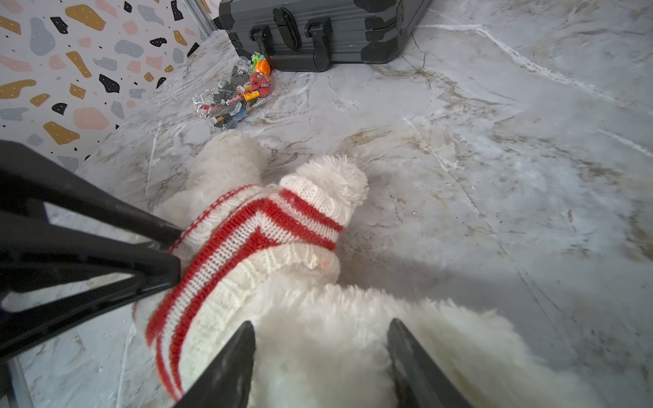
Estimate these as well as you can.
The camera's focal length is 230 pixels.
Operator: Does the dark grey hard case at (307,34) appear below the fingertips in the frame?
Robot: no
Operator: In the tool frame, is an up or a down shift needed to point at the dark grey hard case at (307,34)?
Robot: up
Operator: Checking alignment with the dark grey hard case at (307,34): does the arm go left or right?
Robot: left
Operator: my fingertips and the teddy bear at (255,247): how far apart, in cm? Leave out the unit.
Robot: 4.7
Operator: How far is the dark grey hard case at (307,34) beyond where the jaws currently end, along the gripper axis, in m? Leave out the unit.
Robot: 0.329
